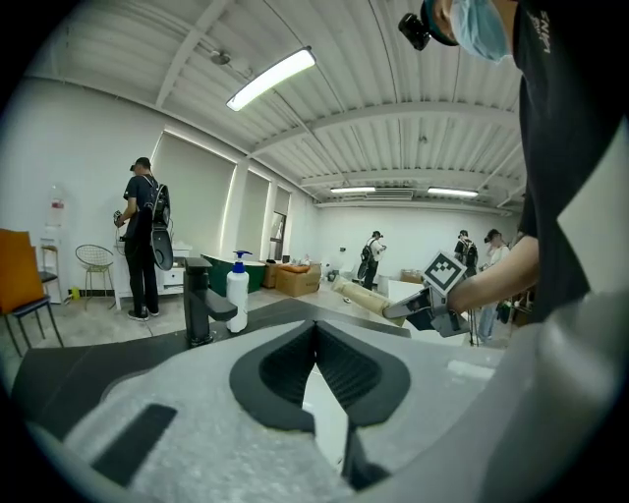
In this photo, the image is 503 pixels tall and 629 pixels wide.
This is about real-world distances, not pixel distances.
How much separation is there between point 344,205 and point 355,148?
2.33 m

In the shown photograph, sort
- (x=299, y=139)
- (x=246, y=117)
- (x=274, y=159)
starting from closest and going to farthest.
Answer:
(x=246, y=117) < (x=299, y=139) < (x=274, y=159)

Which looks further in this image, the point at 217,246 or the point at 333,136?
the point at 217,246

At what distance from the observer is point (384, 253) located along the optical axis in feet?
13.77

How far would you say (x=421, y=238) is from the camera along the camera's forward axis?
368.8 centimetres

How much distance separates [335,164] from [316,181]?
1055 mm

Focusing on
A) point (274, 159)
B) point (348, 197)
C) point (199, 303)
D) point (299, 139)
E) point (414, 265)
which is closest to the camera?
point (199, 303)

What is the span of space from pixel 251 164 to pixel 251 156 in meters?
0.24

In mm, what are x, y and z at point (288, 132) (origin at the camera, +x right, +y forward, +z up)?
(-455, 2173, 2029)

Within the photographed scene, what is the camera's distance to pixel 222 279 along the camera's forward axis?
7.146 feet

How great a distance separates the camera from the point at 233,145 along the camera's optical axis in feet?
7.67

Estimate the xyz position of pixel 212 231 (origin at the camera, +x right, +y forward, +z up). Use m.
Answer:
(-1.963, 2.536, 0.340)

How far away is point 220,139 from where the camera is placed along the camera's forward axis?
6.850 feet

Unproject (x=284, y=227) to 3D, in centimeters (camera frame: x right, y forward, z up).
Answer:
(-93.5, 452.8, 67.0)

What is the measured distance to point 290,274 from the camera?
287.3 cm

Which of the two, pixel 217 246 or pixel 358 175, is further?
pixel 358 175

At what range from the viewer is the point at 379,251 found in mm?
3415

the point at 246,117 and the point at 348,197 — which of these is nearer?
the point at 246,117

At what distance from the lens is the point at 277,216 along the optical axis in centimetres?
430.4

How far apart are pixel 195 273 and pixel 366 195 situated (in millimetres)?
4586

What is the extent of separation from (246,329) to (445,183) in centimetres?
454.9

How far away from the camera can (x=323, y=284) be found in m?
4.04

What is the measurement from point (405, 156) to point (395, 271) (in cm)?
298.7
